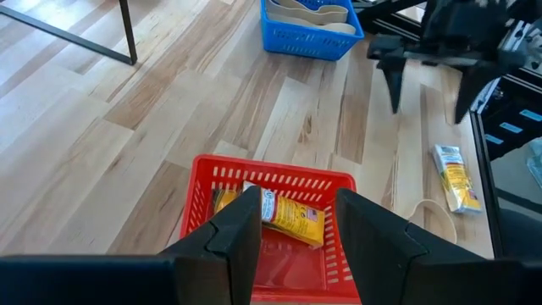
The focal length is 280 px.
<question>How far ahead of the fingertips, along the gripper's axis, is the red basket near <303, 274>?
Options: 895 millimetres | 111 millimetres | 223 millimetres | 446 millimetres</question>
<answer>111 millimetres</answer>
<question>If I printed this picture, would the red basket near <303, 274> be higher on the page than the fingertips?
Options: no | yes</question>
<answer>no</answer>
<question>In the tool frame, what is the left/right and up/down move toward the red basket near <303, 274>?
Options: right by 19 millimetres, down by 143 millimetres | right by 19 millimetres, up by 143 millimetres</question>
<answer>right by 19 millimetres, down by 143 millimetres</answer>
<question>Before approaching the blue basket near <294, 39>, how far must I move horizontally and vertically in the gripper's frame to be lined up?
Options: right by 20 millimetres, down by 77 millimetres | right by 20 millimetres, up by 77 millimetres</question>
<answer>right by 20 millimetres, up by 77 millimetres</answer>
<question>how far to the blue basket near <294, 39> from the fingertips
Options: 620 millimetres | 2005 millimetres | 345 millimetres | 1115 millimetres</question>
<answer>345 millimetres</answer>
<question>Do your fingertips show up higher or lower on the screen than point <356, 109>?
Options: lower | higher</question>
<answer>lower</answer>
